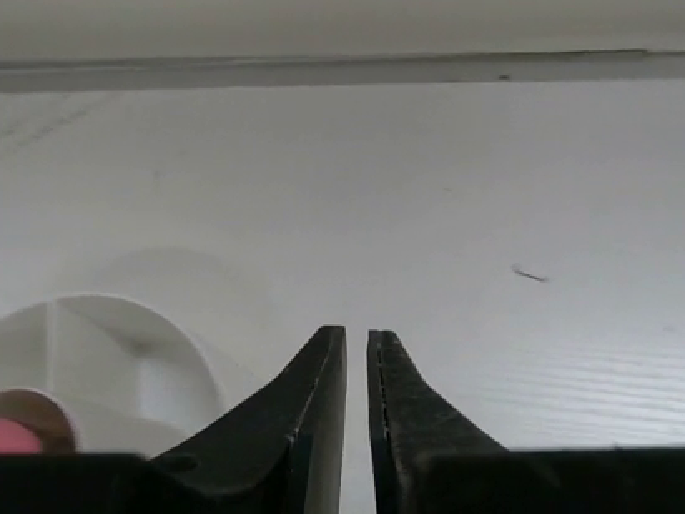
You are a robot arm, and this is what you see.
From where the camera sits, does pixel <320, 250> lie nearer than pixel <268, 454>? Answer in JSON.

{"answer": false}

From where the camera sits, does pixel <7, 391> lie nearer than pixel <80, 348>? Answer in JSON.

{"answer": true}

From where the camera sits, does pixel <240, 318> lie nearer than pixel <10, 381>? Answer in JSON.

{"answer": false}

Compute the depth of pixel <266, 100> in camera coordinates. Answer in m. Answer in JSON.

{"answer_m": 0.406}

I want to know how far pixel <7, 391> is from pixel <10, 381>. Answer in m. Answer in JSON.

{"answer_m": 0.055}

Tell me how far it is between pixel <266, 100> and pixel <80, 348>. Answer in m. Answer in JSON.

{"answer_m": 0.199}

